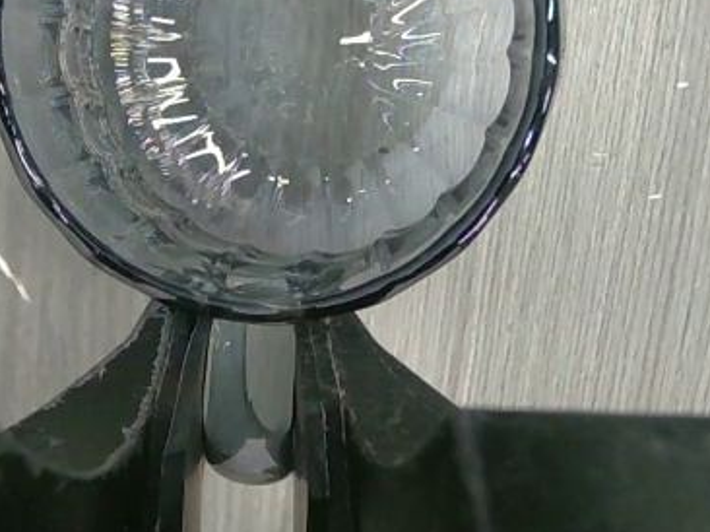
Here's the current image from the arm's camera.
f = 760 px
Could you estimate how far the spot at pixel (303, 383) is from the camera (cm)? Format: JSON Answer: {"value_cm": 9}
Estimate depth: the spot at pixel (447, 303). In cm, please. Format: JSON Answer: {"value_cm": 25}
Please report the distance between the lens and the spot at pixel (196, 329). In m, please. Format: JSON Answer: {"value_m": 0.11}
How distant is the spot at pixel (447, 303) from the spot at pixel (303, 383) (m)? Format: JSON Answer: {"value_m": 0.15}
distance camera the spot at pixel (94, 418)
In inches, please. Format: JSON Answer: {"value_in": 3}
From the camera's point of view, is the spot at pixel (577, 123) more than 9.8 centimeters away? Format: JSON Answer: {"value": true}
